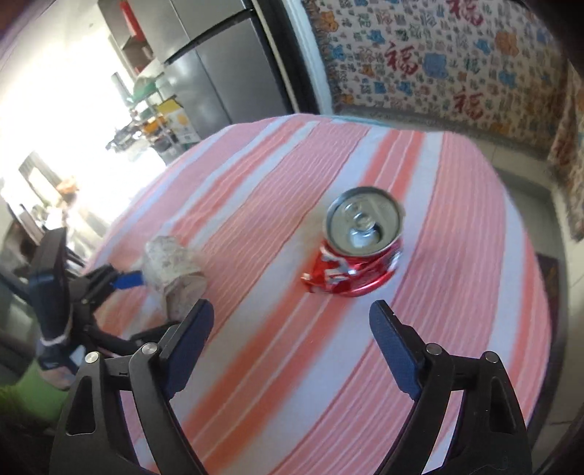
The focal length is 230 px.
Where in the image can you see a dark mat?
(551, 278)

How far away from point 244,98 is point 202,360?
1.090 meters

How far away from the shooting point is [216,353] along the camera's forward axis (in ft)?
0.522

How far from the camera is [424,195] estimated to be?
0.185m

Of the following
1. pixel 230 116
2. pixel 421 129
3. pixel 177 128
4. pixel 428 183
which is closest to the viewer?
pixel 428 183

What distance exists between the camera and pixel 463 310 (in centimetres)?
11.9

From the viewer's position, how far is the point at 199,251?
23.0 centimetres

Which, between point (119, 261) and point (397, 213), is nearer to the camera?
point (397, 213)

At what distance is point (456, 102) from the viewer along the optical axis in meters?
0.493

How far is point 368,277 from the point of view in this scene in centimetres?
14.0

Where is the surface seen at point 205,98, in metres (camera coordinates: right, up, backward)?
(-0.462, 0.794, -1.002)

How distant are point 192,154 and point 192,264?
300 millimetres

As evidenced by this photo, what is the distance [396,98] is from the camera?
626 millimetres

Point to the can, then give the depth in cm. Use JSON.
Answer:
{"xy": [356, 243], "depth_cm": 13.5}

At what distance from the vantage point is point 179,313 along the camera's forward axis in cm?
17.9

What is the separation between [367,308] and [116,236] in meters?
0.408

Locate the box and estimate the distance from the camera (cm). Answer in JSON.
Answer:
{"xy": [173, 272], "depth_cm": 17.4}

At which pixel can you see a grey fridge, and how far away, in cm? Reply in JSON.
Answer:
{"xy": [219, 73], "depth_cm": 81.8}

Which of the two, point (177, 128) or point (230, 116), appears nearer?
point (230, 116)

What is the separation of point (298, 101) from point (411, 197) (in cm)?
80.7

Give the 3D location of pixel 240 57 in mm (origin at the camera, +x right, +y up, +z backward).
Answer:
(-206, 784, -703)
